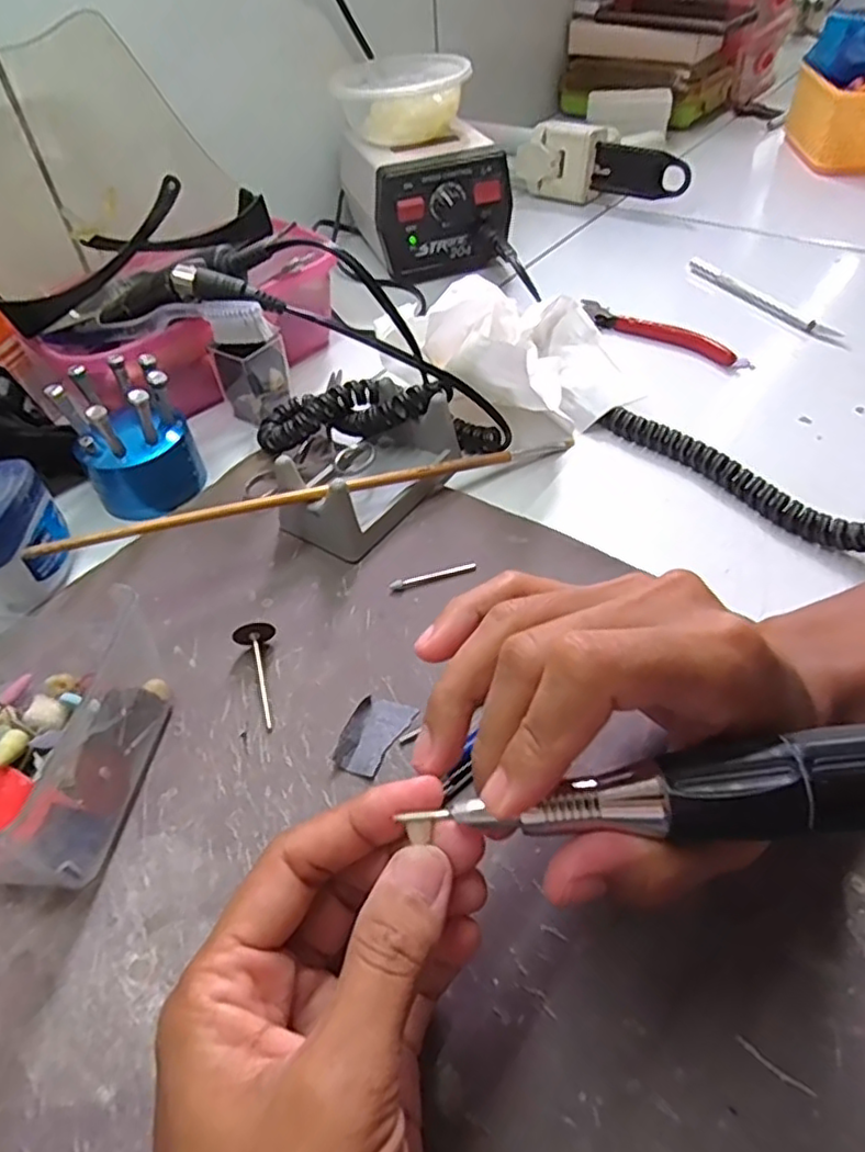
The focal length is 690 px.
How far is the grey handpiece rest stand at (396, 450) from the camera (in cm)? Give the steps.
Edges: (279, 525), (459, 454)
Actual span ~ 10.2 cm
Apparent span = sqrt((459 - 279)**2 + (525 - 454)**2) = 193 px
Depth = focal length * actual span / apparent span = 690 * 10.2 / 193 = 36.5 cm
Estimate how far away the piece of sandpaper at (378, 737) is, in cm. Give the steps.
Edges: (393, 701), (349, 774)
Actual span ~ 3.4 cm
Apparent span = sqrt((393 - 349)**2 + (774 - 701)**2) = 85 px
Depth = focal length * actual span / apparent span = 690 * 3.4 / 85 = 27.6 cm
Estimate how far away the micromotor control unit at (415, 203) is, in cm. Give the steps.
Edges: (344, 197), (512, 197)
Actual span ~ 13.4 cm
Apparent span = 512 - 344 = 168 px
Depth = focal length * actual span / apparent span = 690 * 13.4 / 168 = 55.0 cm
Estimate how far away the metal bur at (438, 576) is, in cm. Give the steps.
Edges: (389, 588), (476, 567)
Actual span ~ 4.3 cm
Apparent span = sqrt((476 - 389)**2 + (588 - 567)**2) = 89 px
Depth = focal length * actual span / apparent span = 690 * 4.3 / 89 = 33.3 cm
